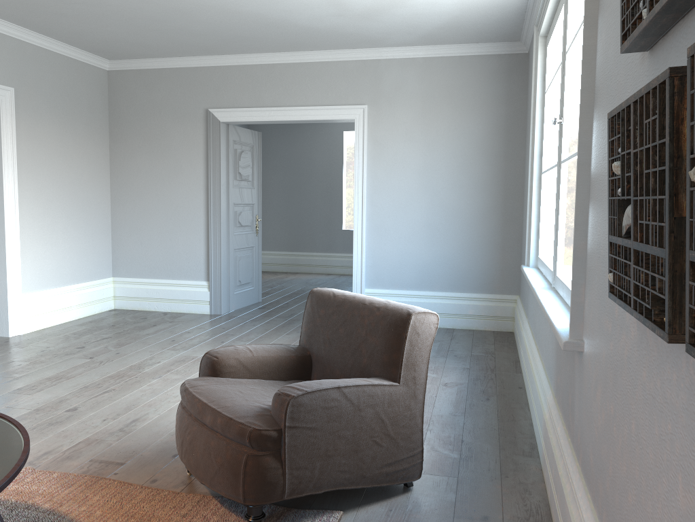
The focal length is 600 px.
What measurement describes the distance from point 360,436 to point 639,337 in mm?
1303

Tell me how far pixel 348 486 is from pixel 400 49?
4.58m

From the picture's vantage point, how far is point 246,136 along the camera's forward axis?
6930 mm

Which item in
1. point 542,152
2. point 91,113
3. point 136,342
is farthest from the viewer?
point 91,113

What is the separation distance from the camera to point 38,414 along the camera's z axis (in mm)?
3453

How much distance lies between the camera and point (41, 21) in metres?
5.14

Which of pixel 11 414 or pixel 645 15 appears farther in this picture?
pixel 11 414

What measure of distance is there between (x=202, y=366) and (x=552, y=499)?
5.24 ft

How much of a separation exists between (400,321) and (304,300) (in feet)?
16.8

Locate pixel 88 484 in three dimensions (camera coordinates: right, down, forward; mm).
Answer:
(-1120, 981, 2602)

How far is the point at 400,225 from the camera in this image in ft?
19.9

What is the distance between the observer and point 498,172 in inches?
228

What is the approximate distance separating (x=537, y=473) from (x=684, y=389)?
1957mm

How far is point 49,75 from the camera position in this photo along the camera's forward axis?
18.9 ft

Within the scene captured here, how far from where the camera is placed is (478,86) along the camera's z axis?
577cm

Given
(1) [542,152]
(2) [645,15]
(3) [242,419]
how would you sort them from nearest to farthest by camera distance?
(2) [645,15]
(3) [242,419]
(1) [542,152]

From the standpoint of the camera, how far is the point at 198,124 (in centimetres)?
646

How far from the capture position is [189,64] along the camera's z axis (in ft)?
21.0

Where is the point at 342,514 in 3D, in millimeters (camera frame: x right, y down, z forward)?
(-20, 1007, 2360)

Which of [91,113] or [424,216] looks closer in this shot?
[424,216]

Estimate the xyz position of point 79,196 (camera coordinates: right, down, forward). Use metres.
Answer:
(-2.79, -0.63, 6.25)

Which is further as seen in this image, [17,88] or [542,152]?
[17,88]

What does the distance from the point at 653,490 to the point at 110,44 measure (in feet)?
20.0
